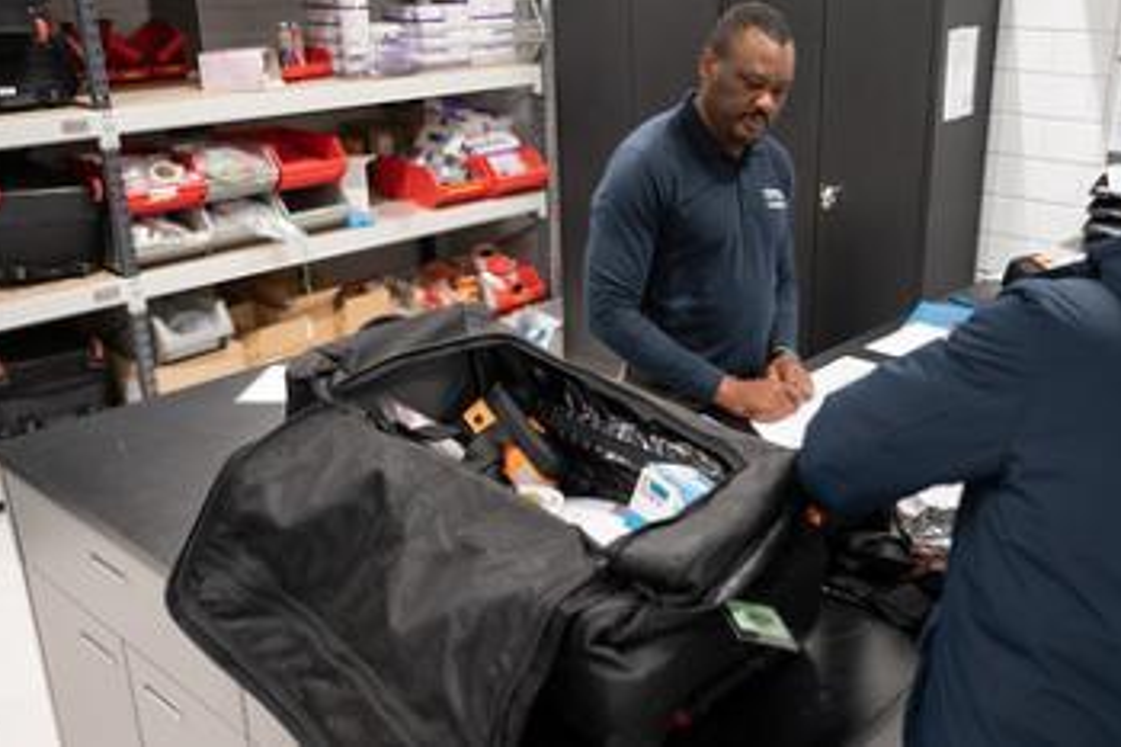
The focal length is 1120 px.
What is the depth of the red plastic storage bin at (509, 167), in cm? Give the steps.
Edges: (478, 178), (549, 164)
True size ≈ 27.1 cm
Size in pixels = √((549 - 478)² + (178 - 164)²) = 72 px
Depth = focal length · true size / size in pixels = 1120 · 27.1 / 72 = 421.6 cm
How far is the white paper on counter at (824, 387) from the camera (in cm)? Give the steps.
Edges: (769, 441), (865, 359)
True size ≈ 25.0 cm
Size in pixels = √((865 - 769)² + (441 - 359)²) = 126 px
Depth = focal length · true size / size in pixels = 1120 · 25.0 / 126 = 222.2 cm
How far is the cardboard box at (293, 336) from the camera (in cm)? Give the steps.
Edges: (242, 352), (336, 321)
True size ≈ 33.6 cm
Size in pixels = √((336 - 242)² + (352 - 321)²) = 99 px
Depth = focal length · true size / size in pixels = 1120 · 33.6 / 99 = 380.1 cm
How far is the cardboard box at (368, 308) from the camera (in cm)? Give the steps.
Edges: (335, 324), (395, 298)
True size ≈ 23.4 cm
Size in pixels = √((395 - 335)² + (324 - 298)²) = 65 px
Depth = focal length · true size / size in pixels = 1120 · 23.4 / 65 = 403.2 cm
